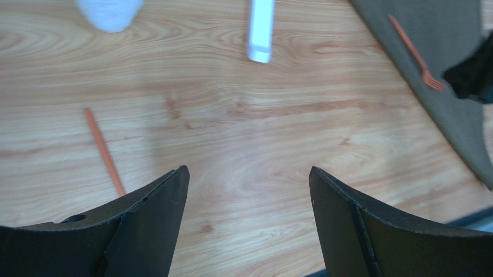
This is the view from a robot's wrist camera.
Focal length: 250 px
Tell me whether the utensil located at (104, 151) is left or right of the end effector.
Left.
Looking at this photo, what's the depth of the utensil located at (104, 151)? No need to be exact.
295 mm.
